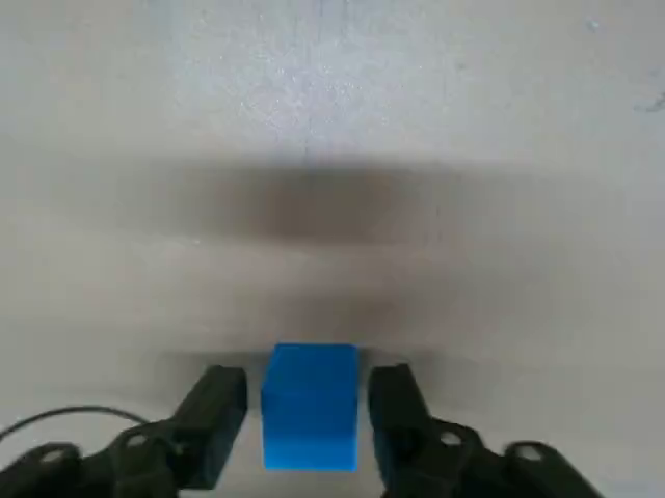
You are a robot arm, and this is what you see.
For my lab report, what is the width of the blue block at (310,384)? 3.3cm
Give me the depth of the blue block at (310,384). 14.6cm
